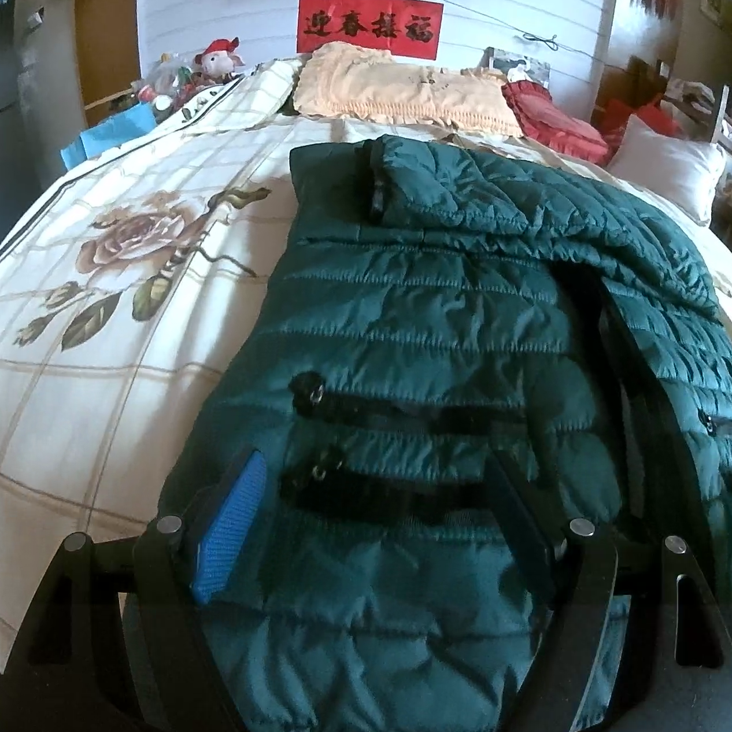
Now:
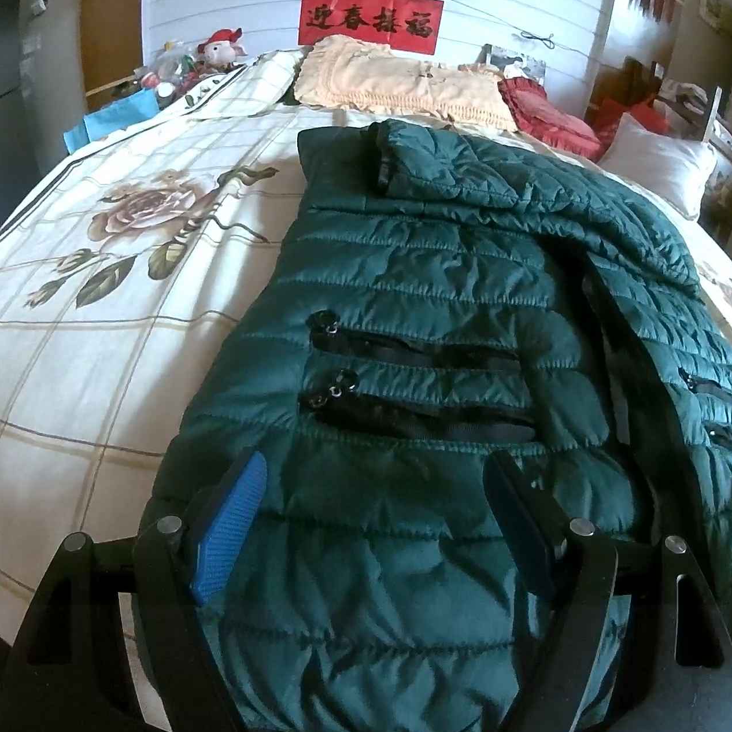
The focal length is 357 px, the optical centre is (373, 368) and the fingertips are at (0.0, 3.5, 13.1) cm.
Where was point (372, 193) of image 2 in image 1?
[366, 222]
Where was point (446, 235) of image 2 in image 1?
[448, 268]
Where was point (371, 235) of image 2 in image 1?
[365, 272]
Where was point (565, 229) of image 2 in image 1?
[579, 255]
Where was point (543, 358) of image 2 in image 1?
[553, 420]
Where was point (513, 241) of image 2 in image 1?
[522, 271]
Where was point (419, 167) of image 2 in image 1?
[417, 192]
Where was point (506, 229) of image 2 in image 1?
[514, 256]
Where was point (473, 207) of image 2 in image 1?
[478, 234]
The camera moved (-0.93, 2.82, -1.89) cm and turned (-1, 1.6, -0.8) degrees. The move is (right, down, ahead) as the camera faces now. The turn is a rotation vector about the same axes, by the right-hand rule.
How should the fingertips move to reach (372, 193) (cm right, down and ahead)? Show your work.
In image 1: (366, 222)
Lens distortion: too large to triangulate
Depth ≈ 25.5 cm
Right of the camera ≈ -0.1 cm
Down from the camera ≈ -13.6 cm
From the fingertips = (right, down, depth) - fingertips = (-0.1, -13.6, 25.5) - (0.0, 3.5, 13.1) = (-0.1, -17.1, 12.4) cm
Between the fingers? no
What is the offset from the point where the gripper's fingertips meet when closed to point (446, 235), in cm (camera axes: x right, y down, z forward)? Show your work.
In image 1: (448, 268)
Lens distortion: too large to triangulate
Depth ≈ 24.4 cm
Right of the camera ≈ 5.3 cm
Down from the camera ≈ -9.7 cm
From the fingertips = (right, down, depth) - fingertips = (5.3, -9.7, 24.4) - (0.0, 3.5, 13.1) = (5.3, -13.2, 11.3) cm
Between the fingers? no
